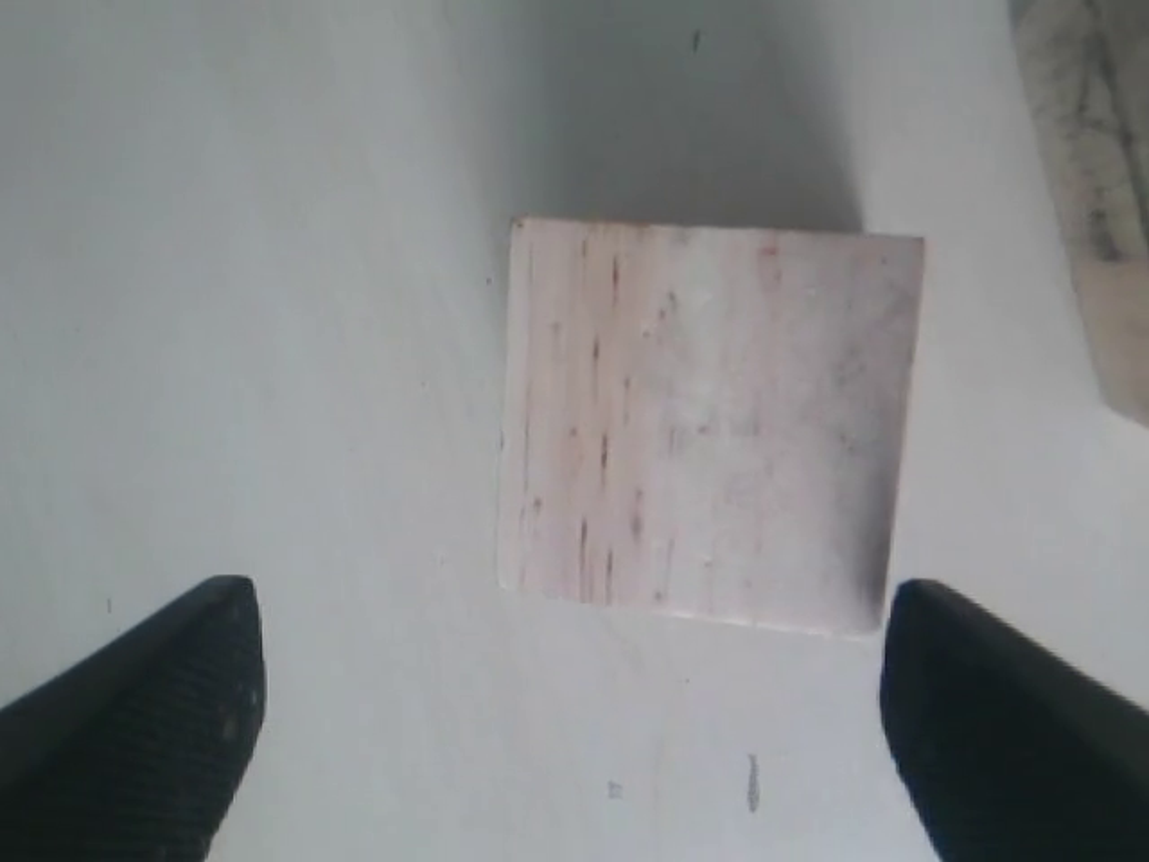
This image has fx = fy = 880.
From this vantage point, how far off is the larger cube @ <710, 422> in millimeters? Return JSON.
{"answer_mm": 132}
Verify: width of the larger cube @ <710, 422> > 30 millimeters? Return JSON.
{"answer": true}
